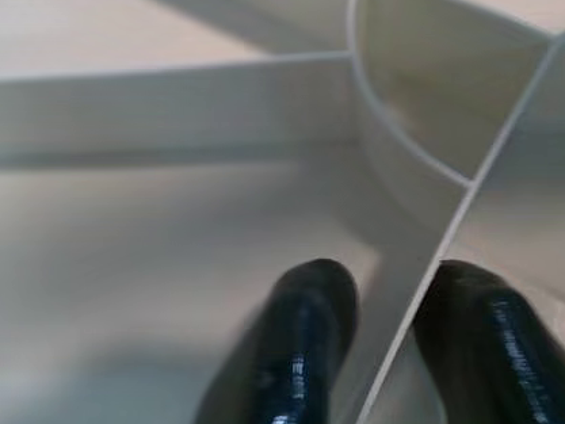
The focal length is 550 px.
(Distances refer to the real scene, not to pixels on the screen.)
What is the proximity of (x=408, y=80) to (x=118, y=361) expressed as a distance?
9.0 centimetres

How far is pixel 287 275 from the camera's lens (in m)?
0.095

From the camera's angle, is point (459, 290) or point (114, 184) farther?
point (114, 184)

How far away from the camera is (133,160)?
0.471 ft

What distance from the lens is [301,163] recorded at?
12.8 cm

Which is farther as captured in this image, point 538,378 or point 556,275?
point 556,275

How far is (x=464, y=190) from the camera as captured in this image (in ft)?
0.316

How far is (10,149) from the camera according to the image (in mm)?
151

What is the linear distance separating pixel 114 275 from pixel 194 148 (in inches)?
1.44

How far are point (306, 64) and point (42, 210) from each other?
0.081 meters

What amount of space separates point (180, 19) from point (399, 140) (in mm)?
79

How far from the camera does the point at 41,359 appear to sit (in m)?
0.126

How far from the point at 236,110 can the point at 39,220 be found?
0.060m

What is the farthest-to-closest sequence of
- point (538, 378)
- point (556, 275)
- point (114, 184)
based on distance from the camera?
1. point (114, 184)
2. point (556, 275)
3. point (538, 378)

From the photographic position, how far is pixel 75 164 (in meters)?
0.148

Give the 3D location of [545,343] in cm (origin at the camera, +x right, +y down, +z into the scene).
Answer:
(3.3, 1.7, 6.5)

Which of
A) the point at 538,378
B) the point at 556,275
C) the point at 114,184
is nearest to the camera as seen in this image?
the point at 538,378

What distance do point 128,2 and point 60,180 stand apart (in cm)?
5.6

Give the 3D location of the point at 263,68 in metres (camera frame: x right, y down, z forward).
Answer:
(-0.004, -0.032, 0.121)

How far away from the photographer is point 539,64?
9.6cm

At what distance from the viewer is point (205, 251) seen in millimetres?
127

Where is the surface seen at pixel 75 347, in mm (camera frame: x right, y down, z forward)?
(-47, 31, 125)

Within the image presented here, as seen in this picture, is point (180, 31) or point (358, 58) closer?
point (358, 58)
